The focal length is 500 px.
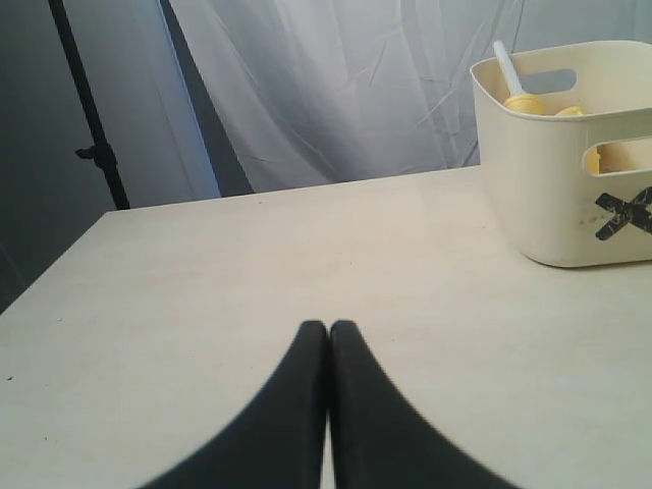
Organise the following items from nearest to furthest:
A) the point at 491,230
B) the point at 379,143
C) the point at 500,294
the point at 500,294 < the point at 491,230 < the point at 379,143

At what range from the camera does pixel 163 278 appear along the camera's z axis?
55.1 centimetres

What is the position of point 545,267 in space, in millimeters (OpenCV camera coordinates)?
(199, 42, 455)

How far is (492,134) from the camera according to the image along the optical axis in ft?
1.592

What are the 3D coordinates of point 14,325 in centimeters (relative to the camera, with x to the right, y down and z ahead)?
(-31.7, 10.6, 51.8)

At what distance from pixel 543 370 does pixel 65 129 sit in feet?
3.467

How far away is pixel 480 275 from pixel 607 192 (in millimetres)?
125

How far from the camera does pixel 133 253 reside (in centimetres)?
61.7

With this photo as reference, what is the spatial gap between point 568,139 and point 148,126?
843 mm

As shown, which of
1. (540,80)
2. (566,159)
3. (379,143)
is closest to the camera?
(566,159)

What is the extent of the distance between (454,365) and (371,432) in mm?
323

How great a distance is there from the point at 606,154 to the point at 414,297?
1.058 ft

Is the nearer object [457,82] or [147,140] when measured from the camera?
[457,82]

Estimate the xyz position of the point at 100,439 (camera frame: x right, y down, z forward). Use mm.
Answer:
(-163, 159, 368)

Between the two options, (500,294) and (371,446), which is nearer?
(371,446)

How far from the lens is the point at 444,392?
35.1 centimetres

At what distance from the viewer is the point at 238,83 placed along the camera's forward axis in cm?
89.9

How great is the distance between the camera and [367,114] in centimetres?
83.3

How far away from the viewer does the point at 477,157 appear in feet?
2.715

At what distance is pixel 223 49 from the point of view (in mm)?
866

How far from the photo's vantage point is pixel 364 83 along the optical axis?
31.56 inches

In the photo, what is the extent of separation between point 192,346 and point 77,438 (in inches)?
4.21

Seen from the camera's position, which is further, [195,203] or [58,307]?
[195,203]
